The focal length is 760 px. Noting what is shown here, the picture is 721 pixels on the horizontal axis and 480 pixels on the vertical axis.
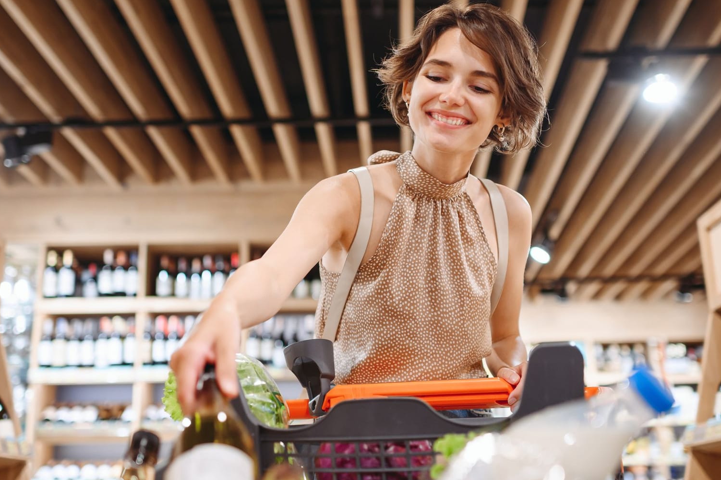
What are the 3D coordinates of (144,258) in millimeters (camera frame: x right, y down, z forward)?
(-1597, 135, 5559)

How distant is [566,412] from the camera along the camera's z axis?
2.19 feet

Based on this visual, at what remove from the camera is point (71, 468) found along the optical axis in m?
5.13

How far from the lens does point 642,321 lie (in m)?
8.71

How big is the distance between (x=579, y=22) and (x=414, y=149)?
4012 mm

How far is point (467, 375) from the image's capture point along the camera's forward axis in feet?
4.70

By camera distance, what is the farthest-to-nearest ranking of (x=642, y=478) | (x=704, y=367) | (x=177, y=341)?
(x=642, y=478), (x=177, y=341), (x=704, y=367)

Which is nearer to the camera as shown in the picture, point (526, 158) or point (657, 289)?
point (526, 158)

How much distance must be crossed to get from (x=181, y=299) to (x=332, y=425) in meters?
4.77

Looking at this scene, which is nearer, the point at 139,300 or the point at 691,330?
the point at 139,300

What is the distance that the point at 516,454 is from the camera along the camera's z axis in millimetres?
585

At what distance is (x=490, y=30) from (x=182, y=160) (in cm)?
439

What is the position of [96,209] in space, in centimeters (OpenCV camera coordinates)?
(-208, -24, 592)

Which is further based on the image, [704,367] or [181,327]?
[181,327]

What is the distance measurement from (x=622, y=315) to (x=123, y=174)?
19.1ft

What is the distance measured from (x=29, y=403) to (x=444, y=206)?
4.67 metres

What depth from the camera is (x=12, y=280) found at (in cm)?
605

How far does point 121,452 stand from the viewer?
5.54m

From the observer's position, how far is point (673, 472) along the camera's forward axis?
879cm

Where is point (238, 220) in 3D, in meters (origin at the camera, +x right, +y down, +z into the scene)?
(-0.94, -0.15, 5.84)

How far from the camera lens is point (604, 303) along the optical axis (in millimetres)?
8836

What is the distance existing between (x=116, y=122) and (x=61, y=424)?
84.1 inches

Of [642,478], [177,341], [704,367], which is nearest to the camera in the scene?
[704,367]
